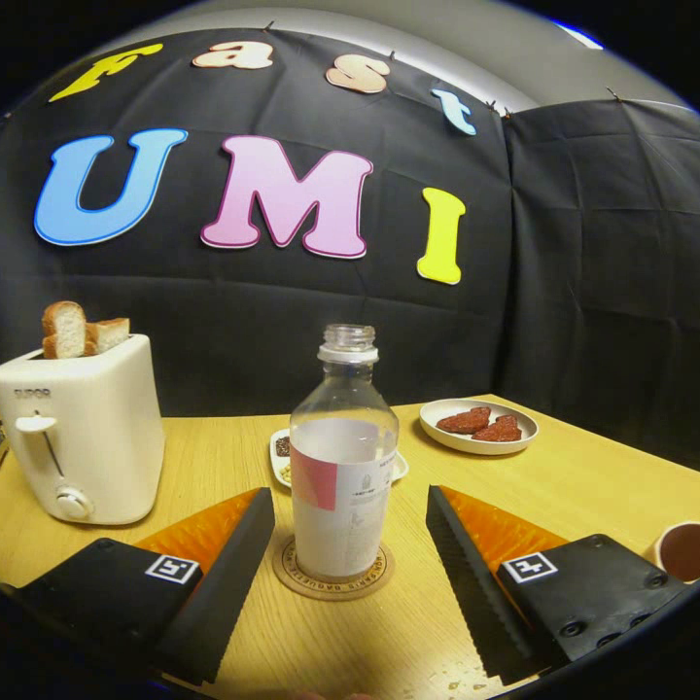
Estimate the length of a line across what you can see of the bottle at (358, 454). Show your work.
Actual size ≈ 5.3 cm
Edges: (291, 454), (397, 454)
Apparent size = 397 - 291 = 106 px
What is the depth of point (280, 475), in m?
0.311
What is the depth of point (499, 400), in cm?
74.1
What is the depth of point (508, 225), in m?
0.938
